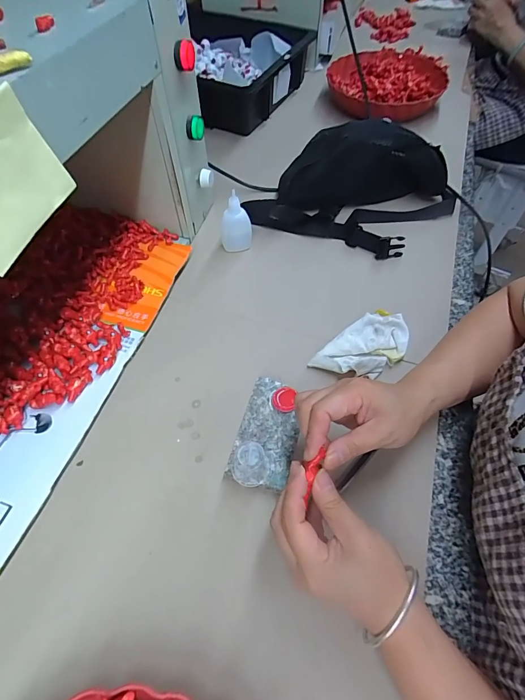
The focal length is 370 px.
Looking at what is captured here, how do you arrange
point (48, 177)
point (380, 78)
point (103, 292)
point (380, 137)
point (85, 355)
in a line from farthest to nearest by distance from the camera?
1. point (380, 78)
2. point (380, 137)
3. point (103, 292)
4. point (85, 355)
5. point (48, 177)

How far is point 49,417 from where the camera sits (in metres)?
0.402

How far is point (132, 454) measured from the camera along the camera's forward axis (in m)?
0.386

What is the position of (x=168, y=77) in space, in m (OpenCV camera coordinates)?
(-0.123, -0.355, 0.483)

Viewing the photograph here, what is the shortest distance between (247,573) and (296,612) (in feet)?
0.168

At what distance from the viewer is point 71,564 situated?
0.333 m

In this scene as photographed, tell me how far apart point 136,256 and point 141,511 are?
13.49 inches

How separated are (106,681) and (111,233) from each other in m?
0.523

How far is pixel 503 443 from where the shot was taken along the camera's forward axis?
276mm

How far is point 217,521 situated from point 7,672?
7.57 inches

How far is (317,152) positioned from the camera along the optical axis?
1.977 feet

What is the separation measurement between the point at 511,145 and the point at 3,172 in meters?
1.373

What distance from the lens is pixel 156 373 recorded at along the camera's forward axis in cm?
44.0

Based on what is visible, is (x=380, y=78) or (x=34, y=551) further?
(x=380, y=78)

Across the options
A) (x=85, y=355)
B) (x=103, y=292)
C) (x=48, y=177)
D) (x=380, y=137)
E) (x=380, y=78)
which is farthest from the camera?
(x=380, y=78)

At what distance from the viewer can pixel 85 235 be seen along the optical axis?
0.544 meters

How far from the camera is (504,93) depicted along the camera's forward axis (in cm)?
106.1

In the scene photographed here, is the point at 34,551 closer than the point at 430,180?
Yes

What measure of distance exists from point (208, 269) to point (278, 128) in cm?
50.0

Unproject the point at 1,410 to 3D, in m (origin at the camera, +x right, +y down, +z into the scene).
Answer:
(-0.280, 0.065, 0.399)

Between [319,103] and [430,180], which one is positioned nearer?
[430,180]

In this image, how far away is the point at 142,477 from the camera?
0.377 m

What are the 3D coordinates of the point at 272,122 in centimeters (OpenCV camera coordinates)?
(2.3, -50.5, 82.6)
